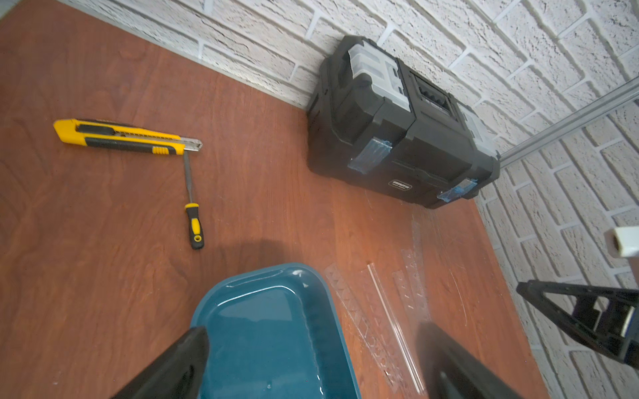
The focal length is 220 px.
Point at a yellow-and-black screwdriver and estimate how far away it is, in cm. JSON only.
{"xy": [196, 236], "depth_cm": 29.3}
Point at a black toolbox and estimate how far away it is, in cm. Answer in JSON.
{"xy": [396, 139], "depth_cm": 37.3}
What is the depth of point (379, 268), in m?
0.436
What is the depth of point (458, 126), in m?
0.435
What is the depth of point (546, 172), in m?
0.643
